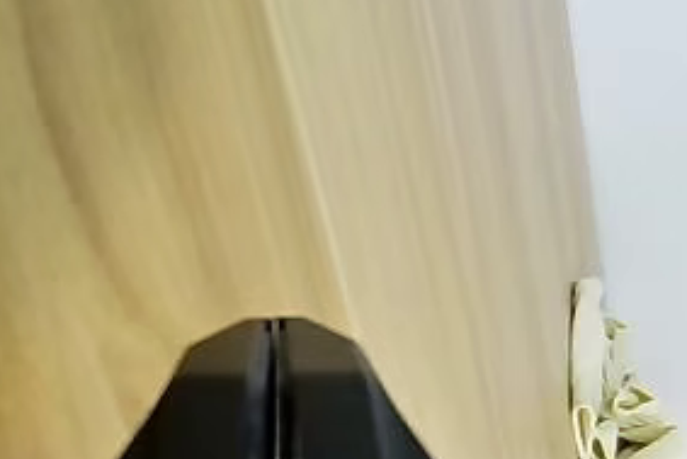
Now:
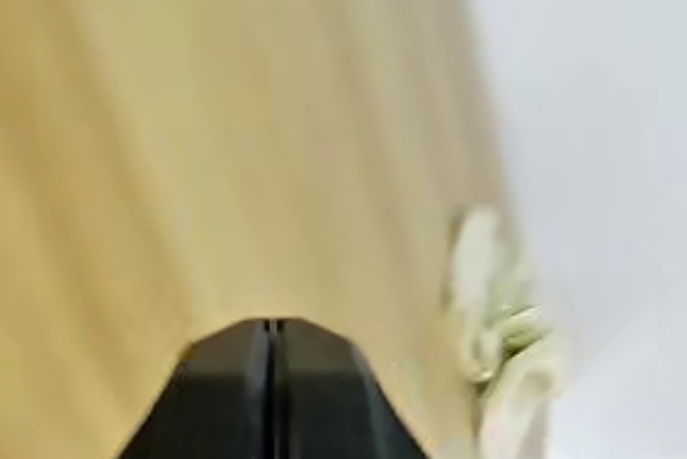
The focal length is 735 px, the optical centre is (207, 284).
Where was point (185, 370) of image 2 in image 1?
on the gripper
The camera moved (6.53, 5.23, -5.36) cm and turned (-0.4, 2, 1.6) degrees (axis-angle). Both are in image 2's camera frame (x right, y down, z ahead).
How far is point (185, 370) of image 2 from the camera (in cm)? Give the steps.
In image 1: it moves with the camera, so can't triangulate
Depth by eye ≈ 7.9 cm
